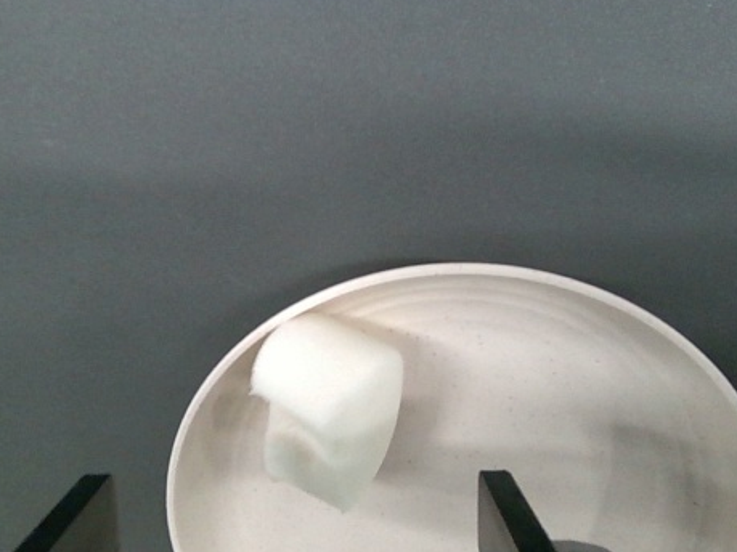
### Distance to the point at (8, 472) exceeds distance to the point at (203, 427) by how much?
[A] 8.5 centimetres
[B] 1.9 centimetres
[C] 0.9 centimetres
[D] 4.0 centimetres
[D] 4.0 centimetres

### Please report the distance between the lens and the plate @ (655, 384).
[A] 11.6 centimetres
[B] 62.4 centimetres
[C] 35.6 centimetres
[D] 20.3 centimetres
[D] 20.3 centimetres

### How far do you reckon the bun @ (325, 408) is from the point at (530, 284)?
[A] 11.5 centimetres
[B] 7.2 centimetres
[B] 7.2 centimetres

